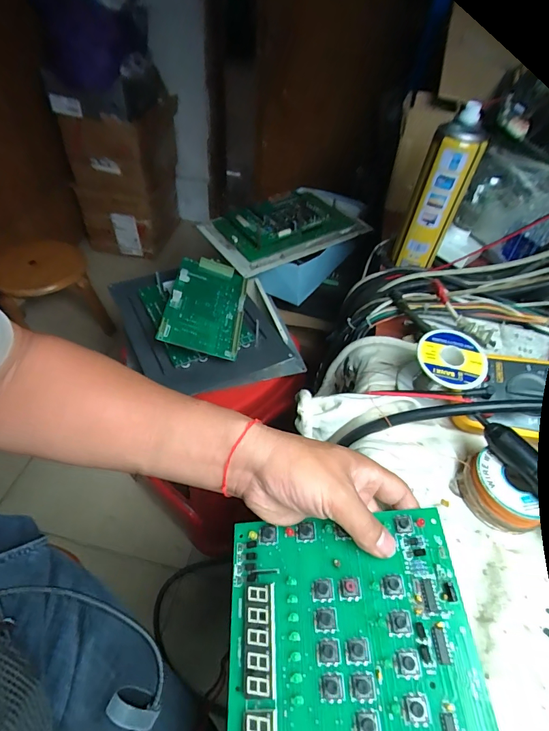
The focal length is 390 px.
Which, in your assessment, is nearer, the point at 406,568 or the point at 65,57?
the point at 406,568

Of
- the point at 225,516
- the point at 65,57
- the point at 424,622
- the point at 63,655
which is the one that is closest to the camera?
the point at 424,622

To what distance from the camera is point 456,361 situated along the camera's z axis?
14.46 inches

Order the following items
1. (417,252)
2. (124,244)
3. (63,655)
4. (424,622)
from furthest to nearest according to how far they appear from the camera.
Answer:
(124,244), (417,252), (63,655), (424,622)

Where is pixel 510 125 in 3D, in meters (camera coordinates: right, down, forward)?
(0.332, -0.338, 0.543)

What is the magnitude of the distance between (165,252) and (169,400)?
141.2 cm

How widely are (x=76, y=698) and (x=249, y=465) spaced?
0.244 metres

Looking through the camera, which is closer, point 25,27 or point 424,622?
point 424,622

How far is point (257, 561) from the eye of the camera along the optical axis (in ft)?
0.970

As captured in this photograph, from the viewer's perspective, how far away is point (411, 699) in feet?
0.762

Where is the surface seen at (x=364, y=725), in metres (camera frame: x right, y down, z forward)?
(0.054, 0.215, 0.230)

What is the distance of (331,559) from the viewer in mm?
290

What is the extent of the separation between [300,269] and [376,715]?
63.8 centimetres

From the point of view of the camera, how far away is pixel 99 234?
1511mm

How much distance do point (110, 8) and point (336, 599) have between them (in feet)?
4.362

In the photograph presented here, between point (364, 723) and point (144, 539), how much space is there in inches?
31.89

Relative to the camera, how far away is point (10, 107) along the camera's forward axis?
1157mm

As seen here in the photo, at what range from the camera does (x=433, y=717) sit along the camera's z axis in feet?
0.744

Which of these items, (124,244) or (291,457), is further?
(124,244)

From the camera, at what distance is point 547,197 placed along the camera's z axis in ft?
1.863

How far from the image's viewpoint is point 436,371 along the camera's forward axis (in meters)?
0.362

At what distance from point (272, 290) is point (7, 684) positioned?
65.8 centimetres

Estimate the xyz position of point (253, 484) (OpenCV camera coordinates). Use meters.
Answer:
(-0.016, 0.088, 0.284)
